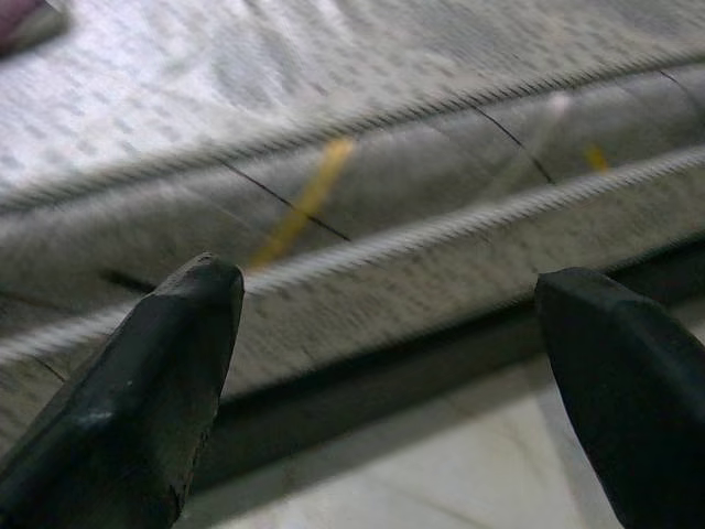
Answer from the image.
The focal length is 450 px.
(1) Does the spot at (414, 186) fall at a range of less than 50cm from the camera? Yes or no?
Solution: yes
(2) From the camera's point of view, is the spot at (495, 69) or the spot at (666, 343) farther away? Use a full sentence.
Solution: Measured from the camera, the farther of the spot at (666, 343) and the spot at (495, 69) is the spot at (495, 69).
(3) how far away is the spot at (369, 255) from the camera in this shot
Use a full sentence.
Solution: The spot at (369, 255) has a depth from the camera of 27cm.
(4) distance from the spot at (369, 255) to the spot at (414, 186)? Use a full sentence.
Solution: Taking depth into account, the spot at (369, 255) and the spot at (414, 186) are 5cm apart.
(5) How far does the spot at (237, 241) sit from the spot at (266, 130)? Use a full sentence.
Solution: distance from the spot at (266, 130) to the spot at (237, 241) is roughly 6cm
(6) The spot at (237, 241) is how far from the camera? Use a full sentence.
Solution: The estimated depth of the spot at (237, 241) from the camera is 23cm.
(7) What distance is the spot at (414, 88) from the camera at? Use a full sentence.
Solution: The distance between the lens and the spot at (414, 88) is 26cm.
